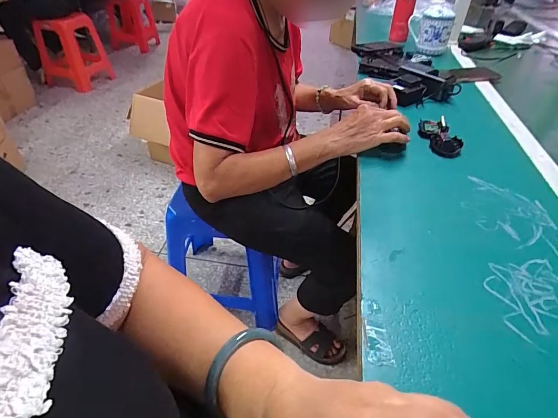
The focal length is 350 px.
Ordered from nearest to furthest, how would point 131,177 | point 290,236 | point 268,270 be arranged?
point 290,236 → point 268,270 → point 131,177

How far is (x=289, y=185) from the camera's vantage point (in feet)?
2.670

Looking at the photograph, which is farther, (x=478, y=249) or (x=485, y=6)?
(x=485, y=6)

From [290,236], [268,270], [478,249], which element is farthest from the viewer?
[268,270]

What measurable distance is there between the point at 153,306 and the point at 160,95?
1.453 m

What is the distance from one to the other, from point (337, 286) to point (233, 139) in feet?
1.527

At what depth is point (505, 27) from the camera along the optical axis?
109.8 cm

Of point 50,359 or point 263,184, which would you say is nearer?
point 50,359

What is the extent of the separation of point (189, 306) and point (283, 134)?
0.550m

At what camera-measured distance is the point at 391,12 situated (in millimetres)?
1210

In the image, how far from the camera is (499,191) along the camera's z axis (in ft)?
1.693

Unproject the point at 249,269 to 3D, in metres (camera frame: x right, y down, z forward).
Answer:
(-0.119, 0.241, 1.367)

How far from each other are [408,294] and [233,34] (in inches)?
19.24

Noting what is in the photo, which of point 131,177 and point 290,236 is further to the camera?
point 131,177

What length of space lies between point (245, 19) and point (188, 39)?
13.9 centimetres

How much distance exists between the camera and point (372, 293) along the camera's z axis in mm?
384

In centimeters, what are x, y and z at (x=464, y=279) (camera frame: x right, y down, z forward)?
(21.4, 8.2, 40.0)

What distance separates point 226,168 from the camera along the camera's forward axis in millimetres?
576

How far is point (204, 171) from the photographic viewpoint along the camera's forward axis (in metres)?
0.599

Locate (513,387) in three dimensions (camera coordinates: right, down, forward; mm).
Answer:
(209, 160, 309)

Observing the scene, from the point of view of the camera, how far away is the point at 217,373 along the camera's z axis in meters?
0.256

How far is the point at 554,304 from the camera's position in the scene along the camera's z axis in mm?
371

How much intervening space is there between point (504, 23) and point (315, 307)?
1074 millimetres
